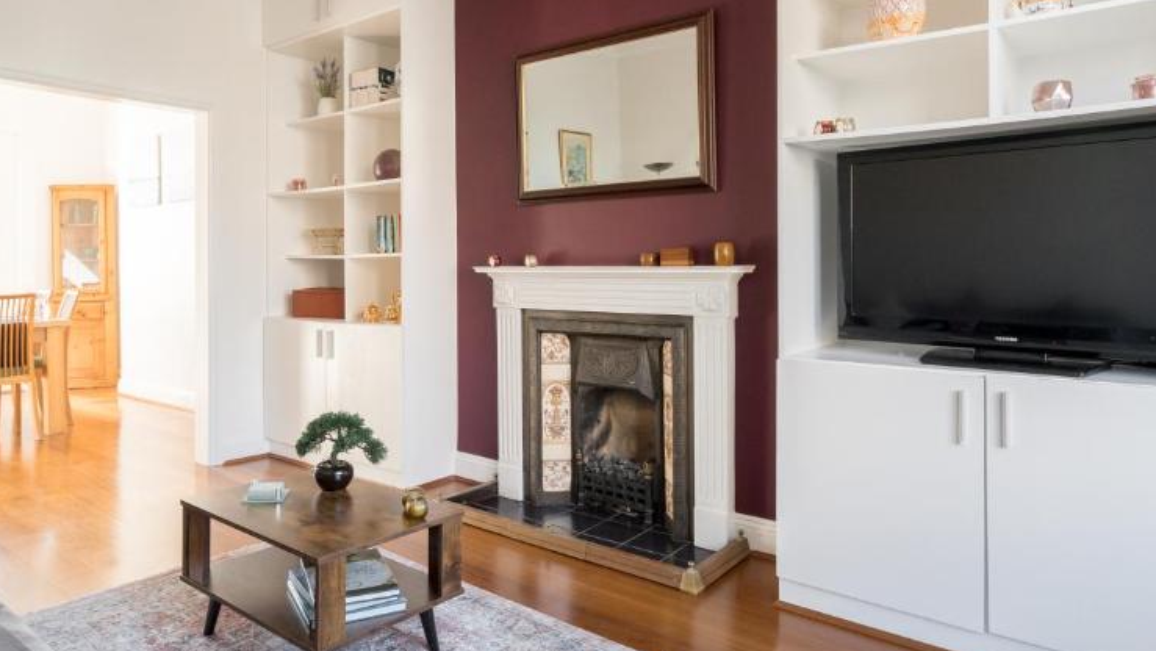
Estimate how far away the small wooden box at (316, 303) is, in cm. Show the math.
Edges: (288, 303), (344, 303)
Actual size ≈ 32.9 cm
Size in pixels = 344 − 288 = 56 px
Focal length ≈ 790 px
Depth = focal length × actual size / size in pixels = 790 × 32.9 / 56 = 464.1 cm
